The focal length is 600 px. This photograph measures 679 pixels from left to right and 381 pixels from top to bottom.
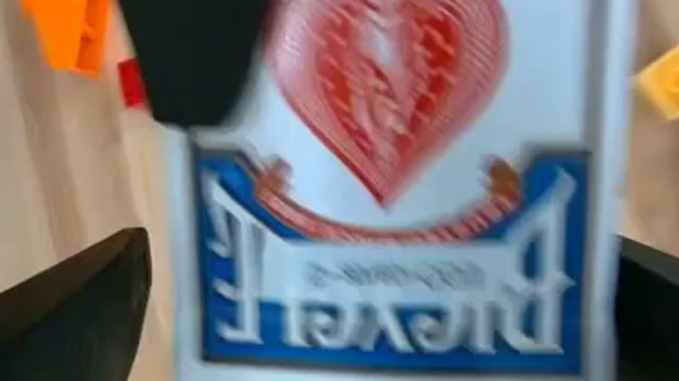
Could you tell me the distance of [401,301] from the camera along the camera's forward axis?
8.4 cm

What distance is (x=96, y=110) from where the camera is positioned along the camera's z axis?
16.43 inches

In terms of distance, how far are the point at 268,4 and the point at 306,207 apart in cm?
2.8

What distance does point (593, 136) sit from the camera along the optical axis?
78 millimetres

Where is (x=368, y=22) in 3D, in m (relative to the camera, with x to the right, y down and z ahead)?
(0.004, -0.022, 0.078)

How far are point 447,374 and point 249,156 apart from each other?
0.041 m

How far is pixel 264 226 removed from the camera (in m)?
0.085

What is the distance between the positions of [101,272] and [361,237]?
38 millimetres

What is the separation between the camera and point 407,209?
3.22 inches

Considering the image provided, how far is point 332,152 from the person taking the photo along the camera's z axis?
8.2 cm

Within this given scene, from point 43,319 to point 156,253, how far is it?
1.155 feet

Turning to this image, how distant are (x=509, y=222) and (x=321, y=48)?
34 mm

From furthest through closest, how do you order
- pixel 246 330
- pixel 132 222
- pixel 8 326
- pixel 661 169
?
1. pixel 132 222
2. pixel 661 169
3. pixel 246 330
4. pixel 8 326

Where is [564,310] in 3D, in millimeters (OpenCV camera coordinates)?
(30, 16, 83)

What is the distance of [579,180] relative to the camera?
0.261ft

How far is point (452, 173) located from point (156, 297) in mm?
366

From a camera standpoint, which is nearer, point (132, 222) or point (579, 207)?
point (579, 207)

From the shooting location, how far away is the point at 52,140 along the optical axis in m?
0.424

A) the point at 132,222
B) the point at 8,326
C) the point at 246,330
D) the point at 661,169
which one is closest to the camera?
the point at 8,326

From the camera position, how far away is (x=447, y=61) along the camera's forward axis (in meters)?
0.078

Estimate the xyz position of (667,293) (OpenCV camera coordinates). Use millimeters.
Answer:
(44, 14, 83)

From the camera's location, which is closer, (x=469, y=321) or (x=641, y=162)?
(x=469, y=321)

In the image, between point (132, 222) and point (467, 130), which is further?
point (132, 222)
